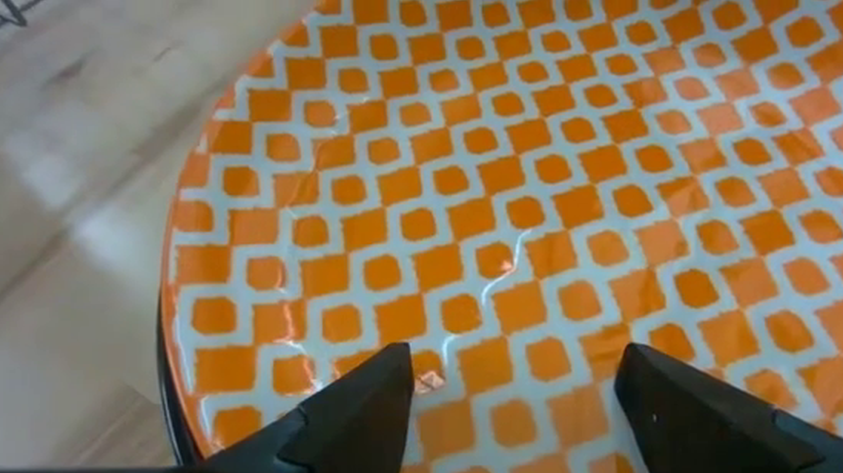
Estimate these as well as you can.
### 0.02 m forward along the gripper axis — would that still leave it short of the orange-patterned plate located at (516, 183)? (yes/no)
yes

### If the jaws kept going straight ahead, would they pass within 0.02 m of the orange-patterned plate located at (516, 183)? (yes/no)
no

